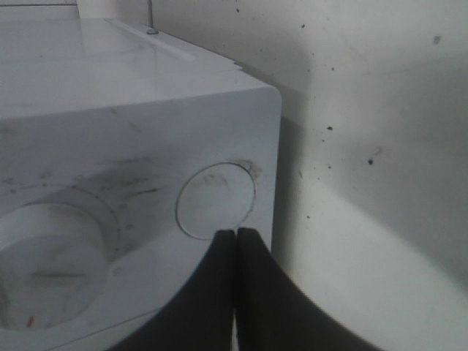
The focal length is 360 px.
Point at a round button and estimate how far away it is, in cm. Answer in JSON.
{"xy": [216, 199], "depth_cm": 15.2}
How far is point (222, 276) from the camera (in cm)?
8.7
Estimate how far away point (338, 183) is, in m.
0.154
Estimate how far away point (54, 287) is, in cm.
11.5
